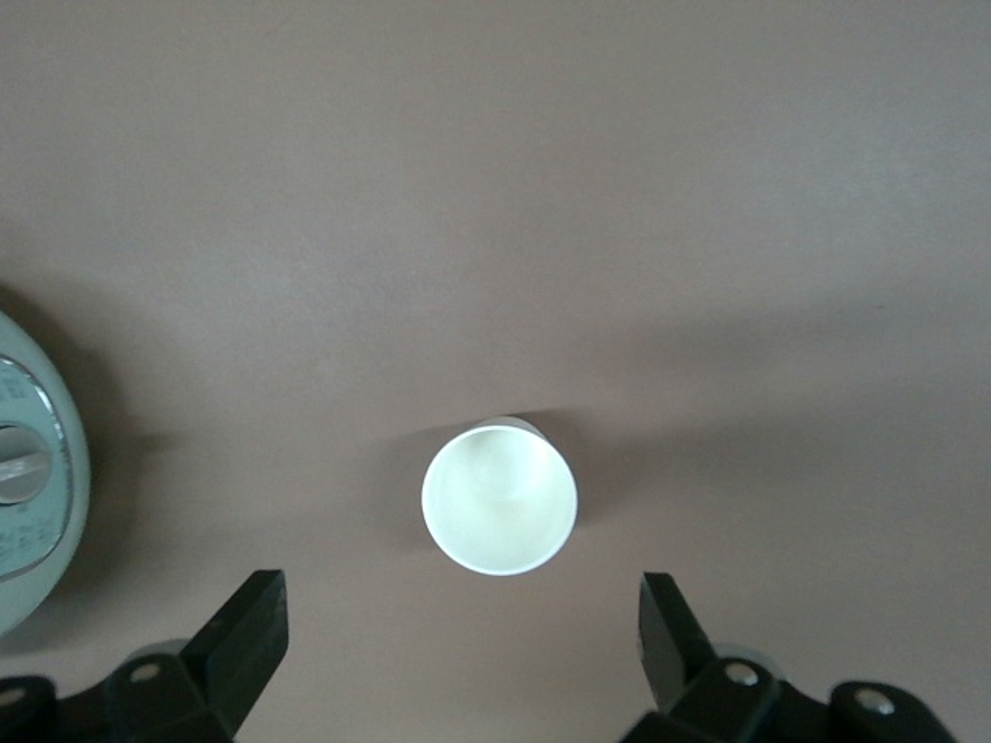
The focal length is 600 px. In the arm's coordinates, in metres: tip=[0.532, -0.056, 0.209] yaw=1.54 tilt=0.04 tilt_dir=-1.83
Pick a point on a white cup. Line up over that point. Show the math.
White cup: pixel (500, 494)
Going straight down, the gripper lands at: (497, 451)
Gap right in the image ≈ 0.001 m
Gap up in the image ≈ -0.028 m
Image right, in the arm's axes = (cos(yaw), sin(yaw)) = (cos(1.54), sin(1.54)) = (0.031, 1.000)
Image up, in the arm's axes = (-sin(yaw), cos(yaw)) = (-1.000, 0.031)
Move = gap right × image right + gap up × image up = 0.001 × (0.031, 1.000) + (-0.028) × (-1.000, 0.031) = (0.028, 0.000) m
New position = tip + move = (0.532, -0.056) + (0.028, 0.000) = (0.560, -0.056) m
Distance to move = √(0.028² + 0.000²) = 0.028 m
Lined up before the move (within 0.02 m)? 0.028 ≥ 0.02, so no
